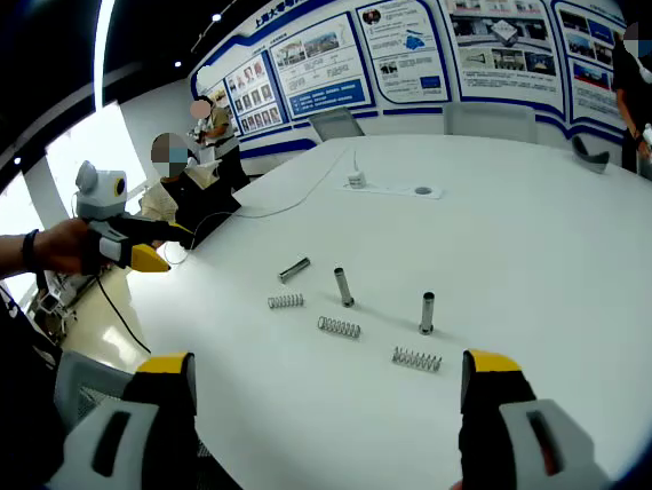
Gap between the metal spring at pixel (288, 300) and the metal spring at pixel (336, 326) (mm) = 44
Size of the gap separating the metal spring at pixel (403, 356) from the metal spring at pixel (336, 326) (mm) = 50
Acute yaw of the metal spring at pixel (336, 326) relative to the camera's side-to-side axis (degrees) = 26
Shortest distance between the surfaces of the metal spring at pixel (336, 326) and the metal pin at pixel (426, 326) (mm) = 68
